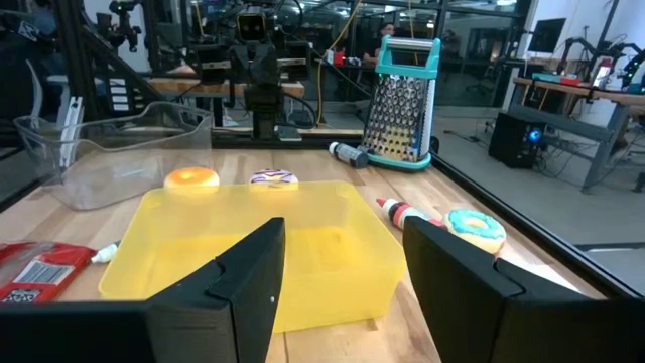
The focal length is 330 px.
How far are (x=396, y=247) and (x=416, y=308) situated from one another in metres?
0.076

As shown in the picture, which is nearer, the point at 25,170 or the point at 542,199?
the point at 25,170

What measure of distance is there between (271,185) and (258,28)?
0.949ft

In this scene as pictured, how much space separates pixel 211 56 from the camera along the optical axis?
53.9cm

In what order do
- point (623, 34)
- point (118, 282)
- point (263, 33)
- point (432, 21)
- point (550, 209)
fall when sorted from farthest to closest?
point (432, 21) → point (623, 34) → point (550, 209) → point (263, 33) → point (118, 282)

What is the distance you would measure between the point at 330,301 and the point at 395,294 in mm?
95

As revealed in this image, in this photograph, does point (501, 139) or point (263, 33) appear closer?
point (263, 33)

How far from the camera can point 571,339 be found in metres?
0.046

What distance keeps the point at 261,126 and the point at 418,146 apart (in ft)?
1.121

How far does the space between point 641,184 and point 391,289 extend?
381.4 cm

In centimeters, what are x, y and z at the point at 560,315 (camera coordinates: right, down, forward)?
(3.6, 2.0, 4.8)

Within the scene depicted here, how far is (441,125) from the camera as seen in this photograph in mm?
4443

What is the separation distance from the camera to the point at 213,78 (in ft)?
1.818

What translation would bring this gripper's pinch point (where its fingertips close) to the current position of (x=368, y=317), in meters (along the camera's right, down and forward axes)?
(0.036, 0.111, 0.205)

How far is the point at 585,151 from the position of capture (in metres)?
2.934

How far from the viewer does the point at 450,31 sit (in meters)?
4.292

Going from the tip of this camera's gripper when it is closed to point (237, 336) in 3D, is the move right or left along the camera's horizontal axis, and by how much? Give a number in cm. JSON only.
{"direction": "left", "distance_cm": 2.6}

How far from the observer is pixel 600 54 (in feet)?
9.432

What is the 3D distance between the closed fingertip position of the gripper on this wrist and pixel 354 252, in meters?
0.308

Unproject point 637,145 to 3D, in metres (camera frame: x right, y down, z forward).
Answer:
(2.842, -0.324, 2.902)

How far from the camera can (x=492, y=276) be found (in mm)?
67

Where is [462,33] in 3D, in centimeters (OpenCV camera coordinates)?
(187.4, -194.6, 427.6)

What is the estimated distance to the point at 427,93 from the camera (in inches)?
24.52

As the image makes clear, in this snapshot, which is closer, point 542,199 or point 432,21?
point 542,199

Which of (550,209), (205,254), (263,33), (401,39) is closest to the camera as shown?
(205,254)

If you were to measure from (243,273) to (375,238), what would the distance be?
30.4cm

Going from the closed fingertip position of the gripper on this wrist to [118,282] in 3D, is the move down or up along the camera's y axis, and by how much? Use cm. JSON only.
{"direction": "down", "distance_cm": 6.6}
